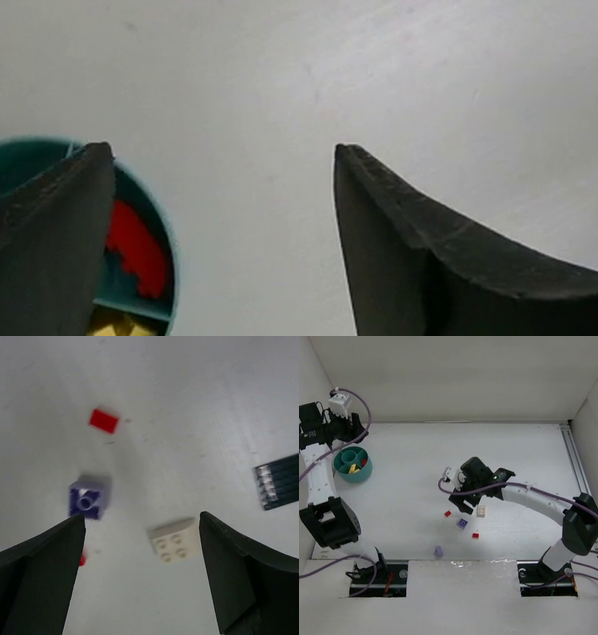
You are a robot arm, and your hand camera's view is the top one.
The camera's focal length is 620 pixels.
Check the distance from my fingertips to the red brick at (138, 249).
Roughly 20 centimeters.
